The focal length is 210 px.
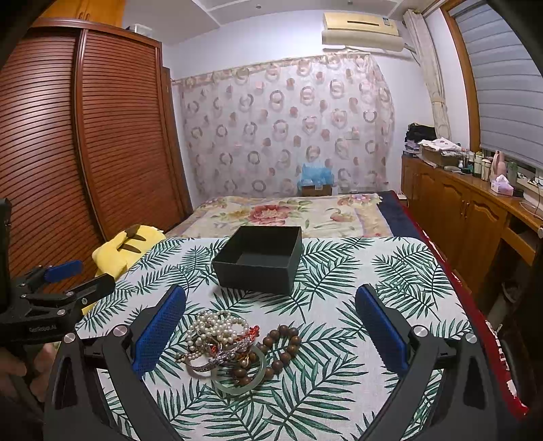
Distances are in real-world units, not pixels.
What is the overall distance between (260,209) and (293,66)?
5.193ft

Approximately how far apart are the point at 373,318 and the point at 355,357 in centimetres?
17.0

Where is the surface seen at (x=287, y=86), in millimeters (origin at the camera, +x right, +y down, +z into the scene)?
(173, -1470, 1785)

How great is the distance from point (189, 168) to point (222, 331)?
2.45 meters

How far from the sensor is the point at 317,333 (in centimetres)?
24.8

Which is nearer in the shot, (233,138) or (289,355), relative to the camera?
(289,355)

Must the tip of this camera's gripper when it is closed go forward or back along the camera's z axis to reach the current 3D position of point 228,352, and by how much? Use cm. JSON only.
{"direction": "forward", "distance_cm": 7.6}

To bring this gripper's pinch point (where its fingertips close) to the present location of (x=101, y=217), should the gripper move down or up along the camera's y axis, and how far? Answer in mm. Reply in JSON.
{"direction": "up", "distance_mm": 90}

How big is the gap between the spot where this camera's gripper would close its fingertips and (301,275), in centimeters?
23.7

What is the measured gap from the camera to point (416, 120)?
63.70 inches

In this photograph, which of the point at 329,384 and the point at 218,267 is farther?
the point at 218,267

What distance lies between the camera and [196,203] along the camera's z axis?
99.76 inches

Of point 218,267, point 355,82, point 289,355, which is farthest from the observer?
point 355,82

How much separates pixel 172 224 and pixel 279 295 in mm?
1264

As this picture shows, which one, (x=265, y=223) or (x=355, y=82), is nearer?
(x=265, y=223)

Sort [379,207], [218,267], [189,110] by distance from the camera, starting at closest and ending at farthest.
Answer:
1. [218,267]
2. [379,207]
3. [189,110]

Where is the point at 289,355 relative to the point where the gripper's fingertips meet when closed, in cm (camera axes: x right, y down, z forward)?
(2.2, 11.2, 8.5)

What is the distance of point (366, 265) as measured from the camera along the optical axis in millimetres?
350

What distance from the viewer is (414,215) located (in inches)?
67.87

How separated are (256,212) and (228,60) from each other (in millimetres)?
1808

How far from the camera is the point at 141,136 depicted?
1.01m

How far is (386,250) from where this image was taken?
376 mm

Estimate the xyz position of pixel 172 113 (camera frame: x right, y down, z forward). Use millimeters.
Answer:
(-1115, -1317, 1936)

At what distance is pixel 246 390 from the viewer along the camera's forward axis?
174mm

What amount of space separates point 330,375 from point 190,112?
2.58m

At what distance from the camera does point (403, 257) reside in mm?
345

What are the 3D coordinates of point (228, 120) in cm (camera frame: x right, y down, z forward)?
(-45.5, -118.2, 202.2)
